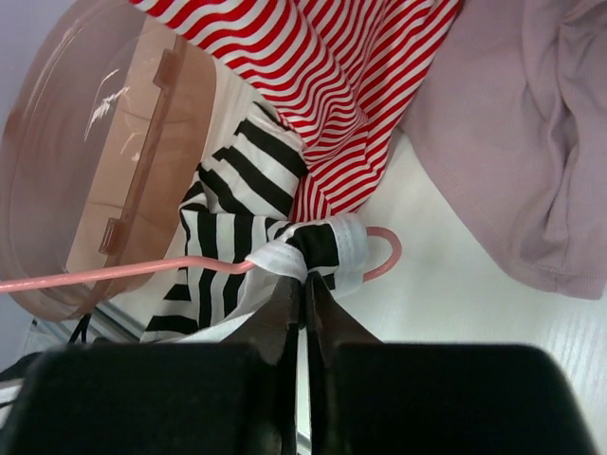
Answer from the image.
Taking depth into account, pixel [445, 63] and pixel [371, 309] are 8 inches apart.
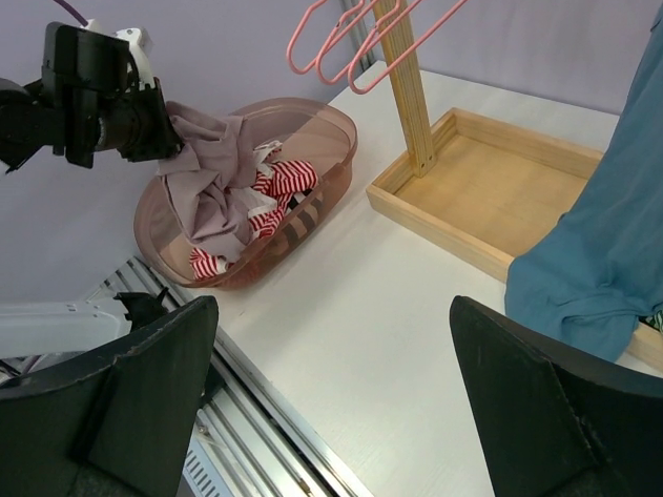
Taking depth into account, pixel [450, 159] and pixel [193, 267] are 19 inches apart.
